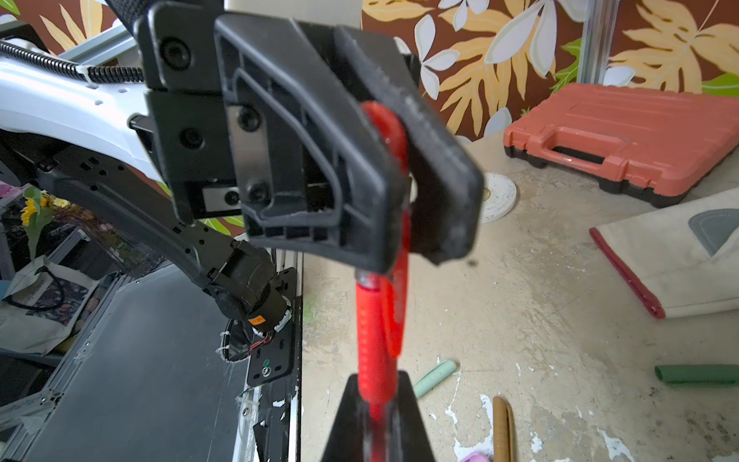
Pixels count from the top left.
depth reading for the dark green cap at (699,374) = 247 millimeters
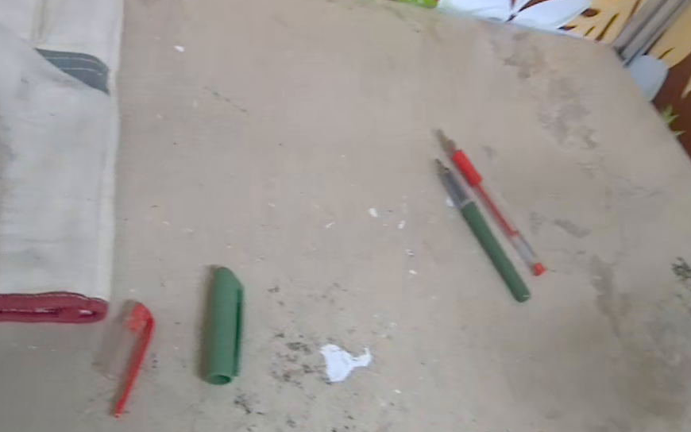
depth reading for the loose dark green cap at (221,325) = 266 millimeters
